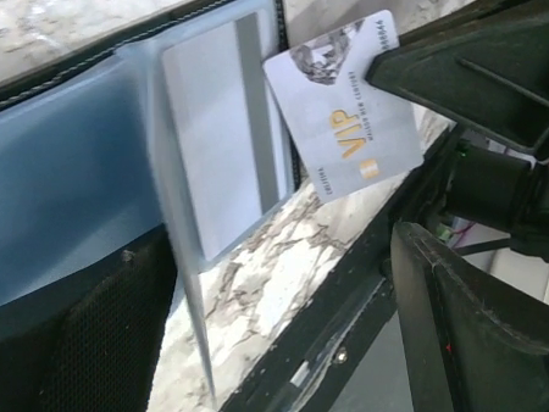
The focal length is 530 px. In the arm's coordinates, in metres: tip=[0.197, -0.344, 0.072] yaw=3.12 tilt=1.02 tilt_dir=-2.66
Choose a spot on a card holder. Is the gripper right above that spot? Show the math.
Card holder: pixel (131, 139)
Going straight down, the gripper lands at: (160, 185)
Error right in the picture ≈ -0.006 m
Error up in the picture ≈ 0.017 m
Picture right, in the arm's axes = (cos(yaw), sin(yaw)) = (cos(3.12), sin(3.12)) = (-1.000, 0.022)
Picture up, in the arm's axes = (-sin(yaw), cos(yaw)) = (-0.022, -1.000)
Move = error right * picture right + error up * picture up = -0.006 * (-1.000, 0.022) + 0.017 * (-0.022, -1.000) = (0.006, -0.017) m
Target = tip + move = (0.197, -0.344) + (0.006, -0.017) = (0.203, -0.361) m
Distance to move = sqrt(0.006^2 + (-0.017)^2) = 0.018 m
Lined up (within 0.02 m)? 0.018 < 0.02, so yes
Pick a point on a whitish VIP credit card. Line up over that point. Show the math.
Whitish VIP credit card: pixel (349, 121)
Going straight down, the gripper lands at: (160, 185)
Error right in the picture ≈ 0.088 m
Error up in the picture ≈ -0.001 m
Picture right, in the arm's axes = (cos(yaw), sin(yaw)) = (cos(3.12), sin(3.12)) = (-1.000, 0.022)
Picture up, in the arm's axes = (-sin(yaw), cos(yaw)) = (-0.022, -1.000)
Move = error right * picture right + error up * picture up = 0.088 * (-1.000, 0.022) + (-0.001) * (-0.022, -1.000) = (-0.088, 0.003) m
Target = tip + move = (0.197, -0.344) + (-0.088, 0.003) = (0.109, -0.341) m
Distance to move = sqrt((-0.088)^2 + 0.003^2) = 0.088 m
Already lined up (within 0.02 m)? 0.088 >= 0.02, so no
